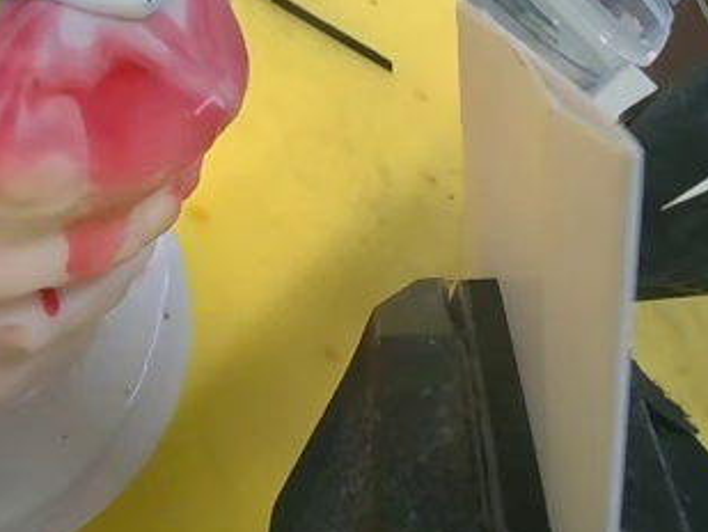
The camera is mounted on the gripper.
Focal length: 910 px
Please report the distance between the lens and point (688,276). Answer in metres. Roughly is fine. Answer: 0.12 metres.
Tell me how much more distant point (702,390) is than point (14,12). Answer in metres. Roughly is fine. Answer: 0.21 metres.
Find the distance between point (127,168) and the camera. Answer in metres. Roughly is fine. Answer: 0.11 metres.
